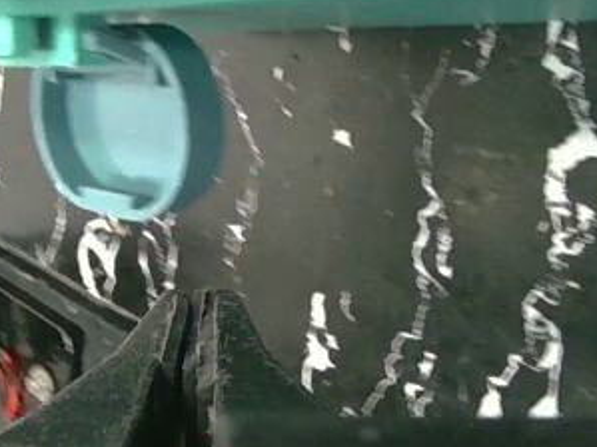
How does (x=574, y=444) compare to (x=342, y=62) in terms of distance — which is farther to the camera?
(x=342, y=62)

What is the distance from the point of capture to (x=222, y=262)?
0.294 metres

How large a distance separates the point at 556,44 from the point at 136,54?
0.114m

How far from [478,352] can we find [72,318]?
0.705 ft

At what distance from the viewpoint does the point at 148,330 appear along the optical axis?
0.117 metres

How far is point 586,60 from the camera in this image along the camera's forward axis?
194 millimetres

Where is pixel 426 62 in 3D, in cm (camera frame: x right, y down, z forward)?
(3.5, -4.5, 22.3)

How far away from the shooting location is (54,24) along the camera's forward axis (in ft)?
0.397

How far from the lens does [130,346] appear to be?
0.109 m

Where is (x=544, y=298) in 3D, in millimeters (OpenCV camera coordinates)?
(63, 19, 209)

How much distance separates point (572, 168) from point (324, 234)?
8.5 centimetres

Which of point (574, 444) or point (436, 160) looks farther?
point (436, 160)

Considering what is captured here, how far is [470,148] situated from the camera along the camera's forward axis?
21.8cm

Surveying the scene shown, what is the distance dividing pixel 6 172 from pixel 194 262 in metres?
0.154

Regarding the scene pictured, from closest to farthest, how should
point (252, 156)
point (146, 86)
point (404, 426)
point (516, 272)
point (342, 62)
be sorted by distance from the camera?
point (404, 426) → point (146, 86) → point (516, 272) → point (342, 62) → point (252, 156)

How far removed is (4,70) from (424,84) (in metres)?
0.251

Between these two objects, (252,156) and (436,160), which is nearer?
(436,160)

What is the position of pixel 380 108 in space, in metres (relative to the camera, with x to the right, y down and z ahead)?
(0.024, -0.034, 0.236)

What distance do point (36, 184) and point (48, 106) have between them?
0.775ft

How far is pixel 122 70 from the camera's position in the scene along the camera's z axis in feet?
0.452

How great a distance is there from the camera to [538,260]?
209mm

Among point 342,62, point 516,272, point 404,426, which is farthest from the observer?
point 342,62

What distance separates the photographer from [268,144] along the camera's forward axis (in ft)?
0.883
